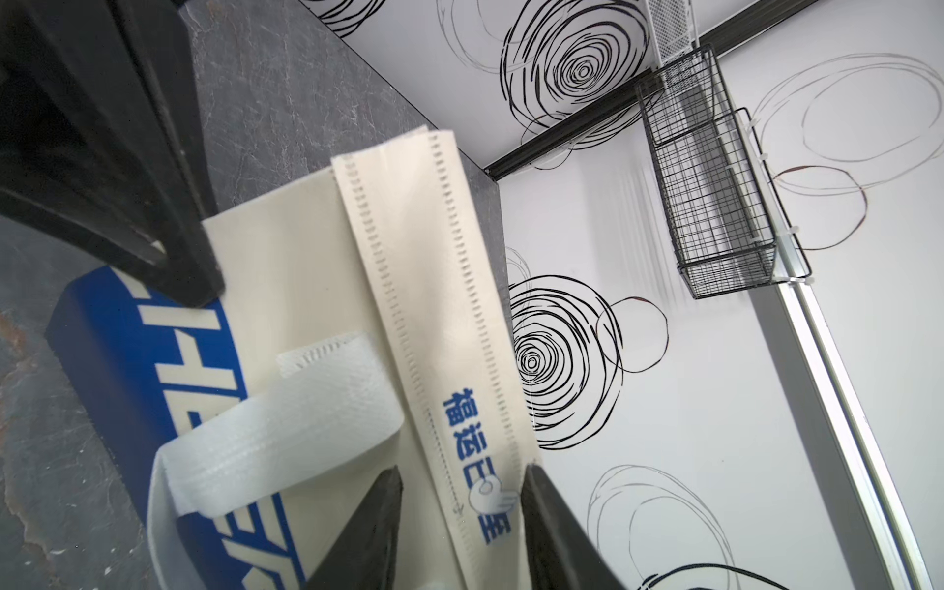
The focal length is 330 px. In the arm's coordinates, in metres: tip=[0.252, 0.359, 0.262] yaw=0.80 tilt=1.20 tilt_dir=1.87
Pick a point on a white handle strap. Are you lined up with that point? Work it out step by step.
White handle strap: pixel (286, 424)
Going straight down, the gripper lands at: (453, 482)
Offset right in the image ≈ -0.041 m
Offset up in the image ≈ 0.013 m
Image right, in the arm's axes = (cos(yaw), sin(yaw)) = (cos(0.80), sin(0.80)) = (0.697, 0.717)
Image up, in the arm's axes = (-sin(yaw), cos(yaw)) = (-0.717, 0.697)
Move = offset right · image right + offset up · image up = -0.041 · (0.697, 0.717) + 0.013 · (-0.717, 0.697) = (-0.038, -0.020) m
New position = tip + move = (0.252, 0.359) + (-0.038, -0.020) = (0.214, 0.339) m
Length of the move = √((-0.038)² + (-0.020)²) = 0.043 m
Lined up (within 0.02 m)? 0.043 ≥ 0.02, so no
